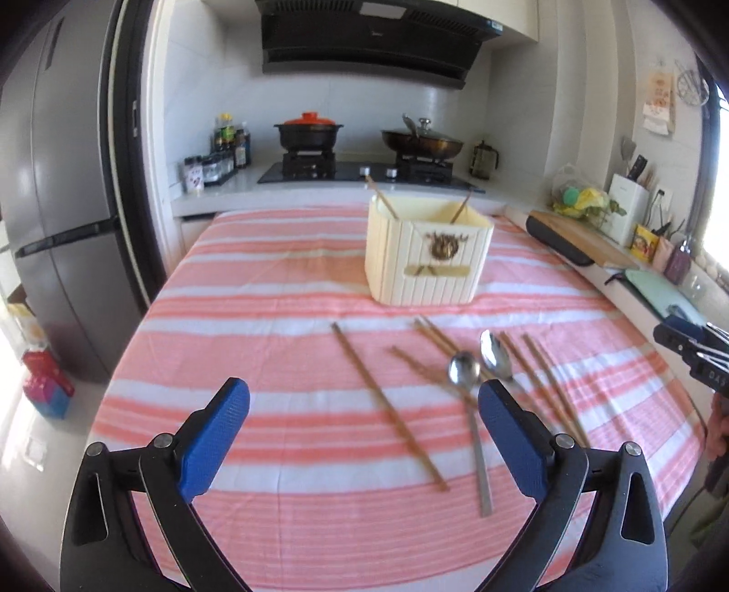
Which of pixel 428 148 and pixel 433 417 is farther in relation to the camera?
pixel 428 148

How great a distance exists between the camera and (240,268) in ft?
1.442

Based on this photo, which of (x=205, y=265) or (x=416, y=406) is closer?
(x=416, y=406)

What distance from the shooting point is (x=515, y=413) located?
0.262 feet

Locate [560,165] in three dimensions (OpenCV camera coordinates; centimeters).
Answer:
(77.9, -53.3, 80.8)

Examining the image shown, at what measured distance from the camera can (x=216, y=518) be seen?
147 mm

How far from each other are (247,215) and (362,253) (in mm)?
350

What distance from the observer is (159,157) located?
0.516 metres

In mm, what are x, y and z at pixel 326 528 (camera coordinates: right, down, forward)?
(-26, 168, 157)

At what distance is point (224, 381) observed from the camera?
0.858 ft

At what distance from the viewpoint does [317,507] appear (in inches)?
6.75

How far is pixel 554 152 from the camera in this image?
77.5 cm

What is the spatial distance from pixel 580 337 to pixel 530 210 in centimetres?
58.7

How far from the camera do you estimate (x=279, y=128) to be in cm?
80.3

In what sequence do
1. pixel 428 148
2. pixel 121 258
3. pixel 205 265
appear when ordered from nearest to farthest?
pixel 205 265 < pixel 121 258 < pixel 428 148

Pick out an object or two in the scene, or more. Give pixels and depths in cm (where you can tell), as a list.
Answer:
- fridge (59,205)
- pink striped cloth (274,328): 33.3 cm
- wok (422,141): 81.5 cm
- red-lidded pot (309,130): 78.8 cm
- cream ribbed utensil holder (426,255): 34.6 cm

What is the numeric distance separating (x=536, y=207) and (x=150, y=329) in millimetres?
1129

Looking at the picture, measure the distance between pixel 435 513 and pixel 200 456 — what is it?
191 millimetres
